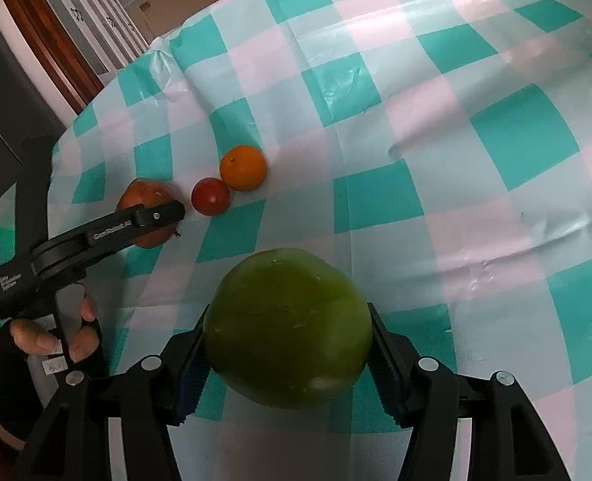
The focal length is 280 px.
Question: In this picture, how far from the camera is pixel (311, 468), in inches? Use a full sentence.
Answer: Relative to the camera, pixel (311, 468) sits at a depth of 3.4 inches.

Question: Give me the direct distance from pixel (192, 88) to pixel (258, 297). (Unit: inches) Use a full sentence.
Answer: The vector from pixel (192, 88) to pixel (258, 297) has a length of 10.1 inches.

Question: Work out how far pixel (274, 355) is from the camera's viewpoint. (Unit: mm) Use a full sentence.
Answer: From where the picture was taken, pixel (274, 355) is about 75 millimetres away.

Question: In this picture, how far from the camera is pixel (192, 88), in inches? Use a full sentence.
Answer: From the viewpoint of this photo, pixel (192, 88) is 9.5 inches away.

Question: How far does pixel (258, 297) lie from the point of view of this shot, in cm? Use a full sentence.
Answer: The depth of pixel (258, 297) is 8.2 centimetres.

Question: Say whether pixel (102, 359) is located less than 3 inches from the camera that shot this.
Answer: No

